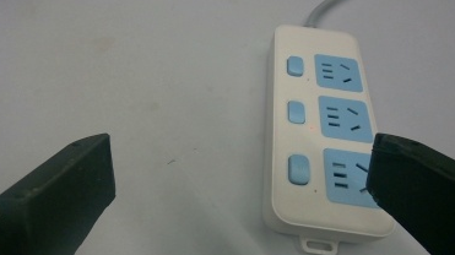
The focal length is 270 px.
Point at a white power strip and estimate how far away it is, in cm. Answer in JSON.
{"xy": [320, 207], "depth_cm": 14.7}
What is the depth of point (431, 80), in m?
0.243
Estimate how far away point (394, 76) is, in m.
0.243
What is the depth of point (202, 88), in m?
0.222
